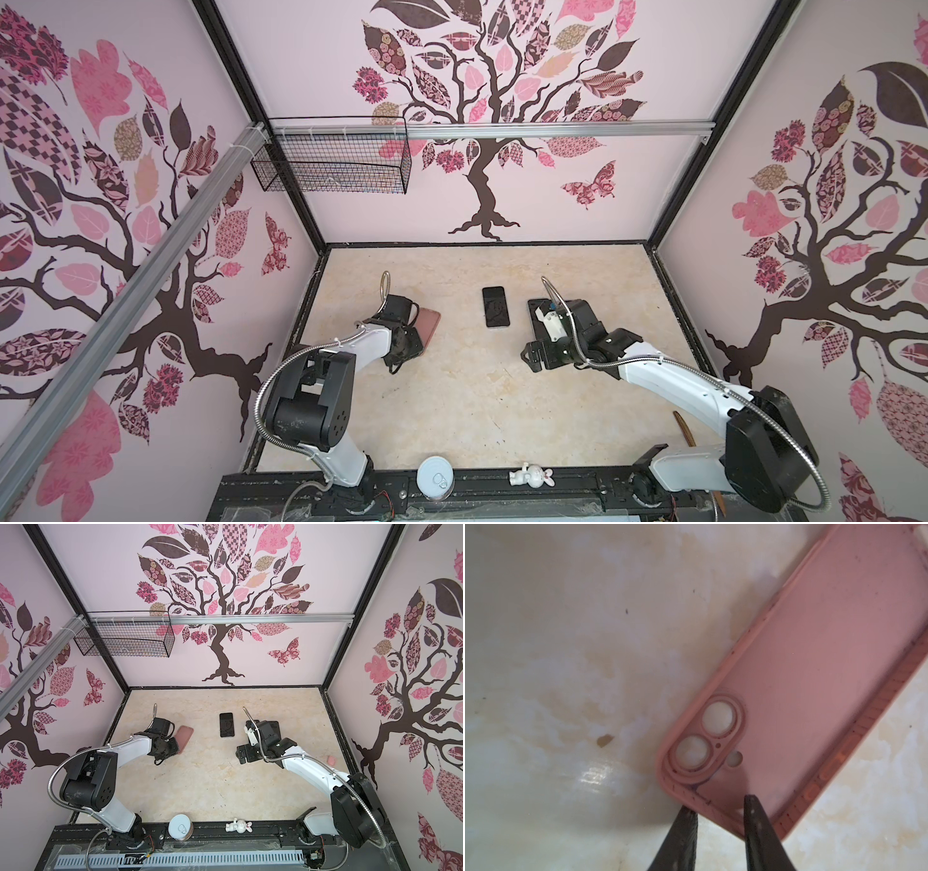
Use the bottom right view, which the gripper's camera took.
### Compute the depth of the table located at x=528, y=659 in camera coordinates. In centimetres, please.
About 8.2 centimetres

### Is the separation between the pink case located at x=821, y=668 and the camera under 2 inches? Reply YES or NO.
NO

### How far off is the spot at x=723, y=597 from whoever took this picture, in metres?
About 0.083 metres

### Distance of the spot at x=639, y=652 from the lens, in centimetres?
About 8.4 centimetres

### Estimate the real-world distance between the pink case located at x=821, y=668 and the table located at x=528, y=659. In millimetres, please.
About 117 millimetres

